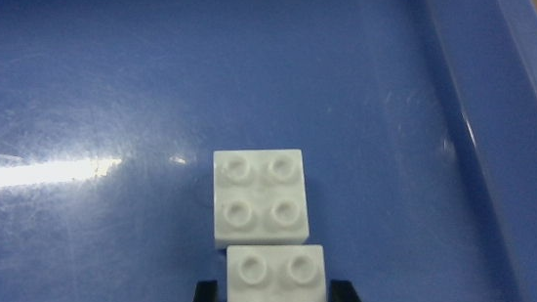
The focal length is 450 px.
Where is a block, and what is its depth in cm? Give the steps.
Location: (275, 281)
Edge pixels: (228, 298), (326, 297)
Apparent size = sqrt((326 - 228)**2 + (298 - 297)**2) = 98 px
True size ~ 3.1 cm
Depth = focal length * true size / apparent size = 450 * 3.1 / 98 = 14.2 cm
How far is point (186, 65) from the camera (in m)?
0.201
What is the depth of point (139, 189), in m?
0.179
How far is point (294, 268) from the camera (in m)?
0.147
